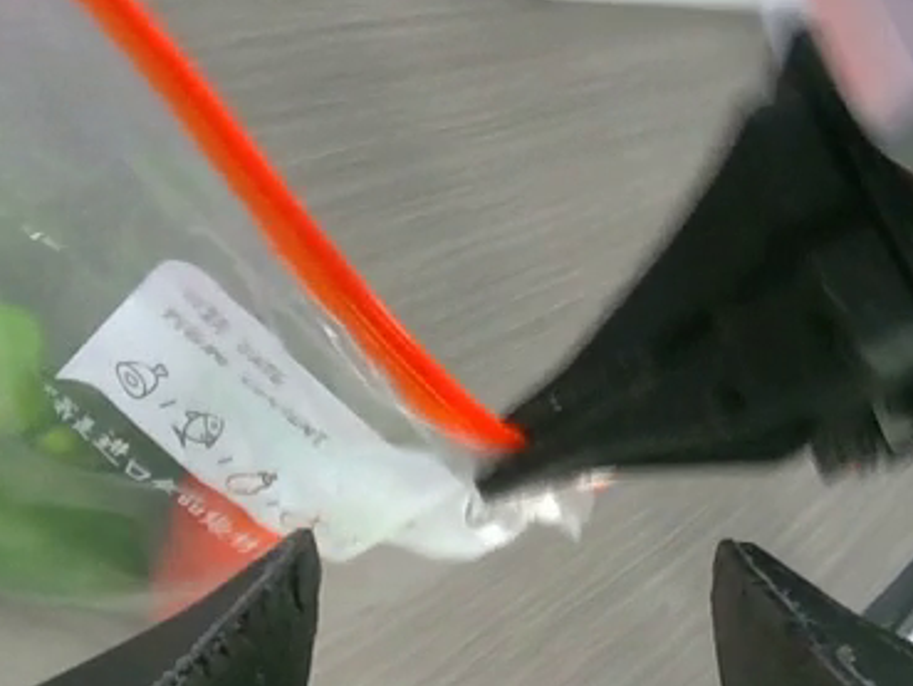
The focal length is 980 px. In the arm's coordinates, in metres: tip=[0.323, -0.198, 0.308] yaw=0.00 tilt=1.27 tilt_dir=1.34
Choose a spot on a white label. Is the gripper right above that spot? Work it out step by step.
White label: pixel (327, 461)
Where the gripper would land: (78, 669)
Gap right in the picture ≈ 0.005 m
Gap up in the picture ≈ 0.035 m
Picture right, in the arm's axes = (cos(yaw), sin(yaw)) = (cos(0.00), sin(0.00)) = (1.000, 0.000)
Picture up, in the arm's axes = (-sin(yaw), cos(yaw)) = (0.000, 1.000)
Move = gap right × picture right + gap up × picture up = 0.005 × (1.000, 0.000) + 0.035 × (0.000, 1.000) = (0.005, 0.035) m
New position = tip + move = (0.323, -0.198) + (0.005, 0.035) = (0.328, -0.163) m
Distance to move = √(0.005² + 0.035²) = 0.035 m
Lined up (within 0.02 m)? 0.035 ≥ 0.02, so no
